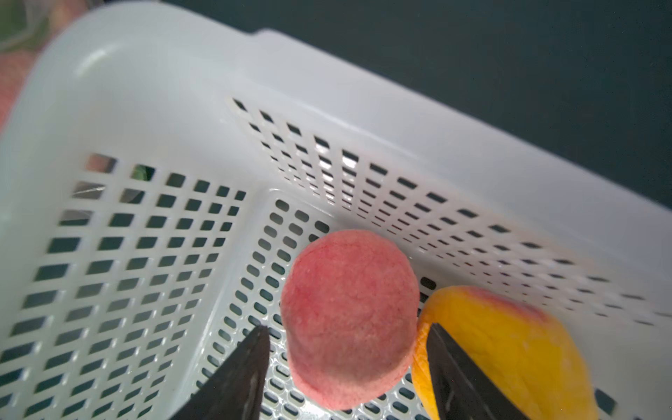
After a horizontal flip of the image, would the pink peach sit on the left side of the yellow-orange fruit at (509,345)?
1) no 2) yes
1)
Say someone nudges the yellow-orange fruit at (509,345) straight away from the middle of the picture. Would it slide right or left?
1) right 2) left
1)
